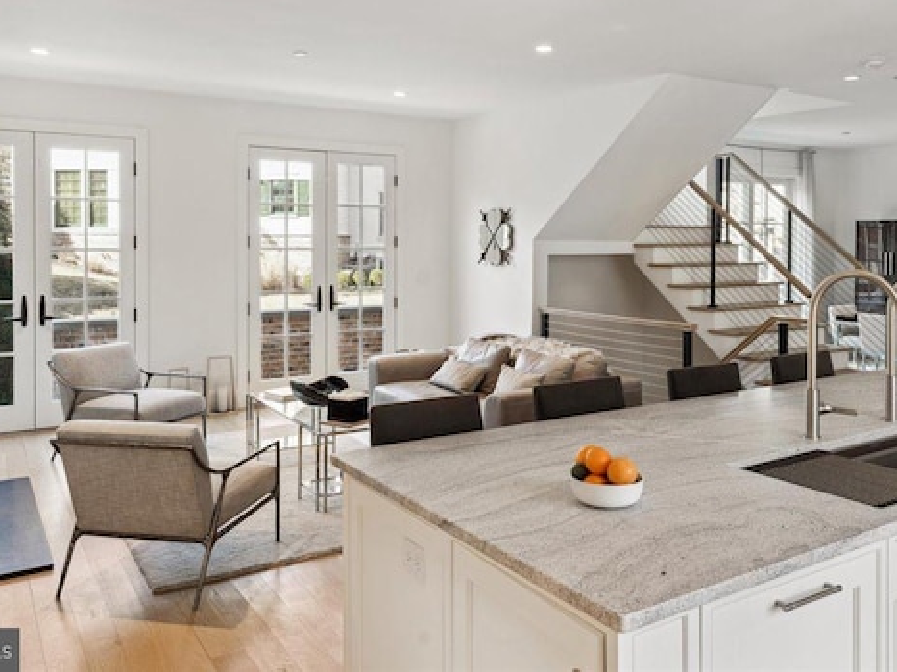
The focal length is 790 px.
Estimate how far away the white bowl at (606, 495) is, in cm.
176.2
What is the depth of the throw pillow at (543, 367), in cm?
466.4
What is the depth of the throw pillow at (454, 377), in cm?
545.7
